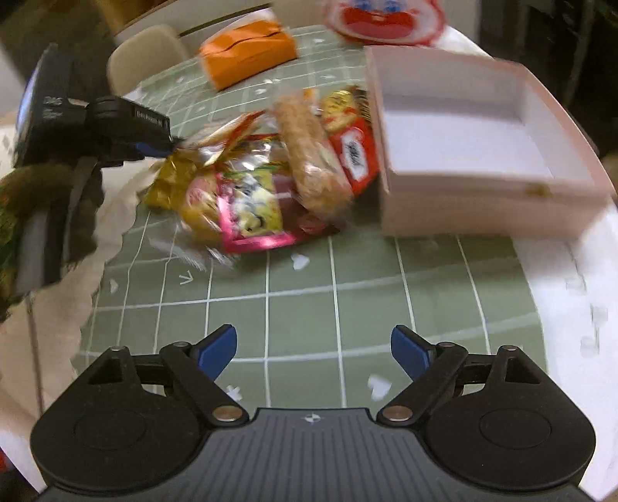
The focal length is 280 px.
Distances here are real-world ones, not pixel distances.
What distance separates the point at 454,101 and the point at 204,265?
328 mm

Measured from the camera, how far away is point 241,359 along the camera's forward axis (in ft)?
0.625

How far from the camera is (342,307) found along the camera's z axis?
0.195 meters

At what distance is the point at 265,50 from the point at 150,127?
30.2 centimetres

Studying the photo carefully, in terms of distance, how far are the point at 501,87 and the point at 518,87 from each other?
0.99 inches

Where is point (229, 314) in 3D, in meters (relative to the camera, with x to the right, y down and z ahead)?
(-0.063, 0.041, 0.209)

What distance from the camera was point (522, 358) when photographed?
7.1cm

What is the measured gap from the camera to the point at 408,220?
0.191 metres

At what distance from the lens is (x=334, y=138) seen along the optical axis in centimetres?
24.3

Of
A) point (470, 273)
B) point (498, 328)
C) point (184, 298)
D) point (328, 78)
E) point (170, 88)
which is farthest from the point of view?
point (170, 88)

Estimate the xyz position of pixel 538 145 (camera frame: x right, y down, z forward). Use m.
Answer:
(0.250, -0.128, 0.227)

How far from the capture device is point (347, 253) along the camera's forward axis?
21.5cm

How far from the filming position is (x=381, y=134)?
0.586 feet

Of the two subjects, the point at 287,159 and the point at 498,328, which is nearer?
the point at 498,328

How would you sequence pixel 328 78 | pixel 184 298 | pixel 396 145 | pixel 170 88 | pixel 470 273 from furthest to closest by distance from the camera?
1. pixel 170 88
2. pixel 328 78
3. pixel 396 145
4. pixel 184 298
5. pixel 470 273

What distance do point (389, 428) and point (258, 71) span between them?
49.7 centimetres

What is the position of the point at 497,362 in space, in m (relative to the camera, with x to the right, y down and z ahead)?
(0.058, 0.032, 0.072)

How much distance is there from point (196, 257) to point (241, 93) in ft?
0.916

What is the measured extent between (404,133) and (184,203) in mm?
222

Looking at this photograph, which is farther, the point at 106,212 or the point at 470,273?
the point at 106,212

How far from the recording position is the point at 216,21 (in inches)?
34.99

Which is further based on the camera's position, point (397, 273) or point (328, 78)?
point (328, 78)

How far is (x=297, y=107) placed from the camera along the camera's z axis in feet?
0.831
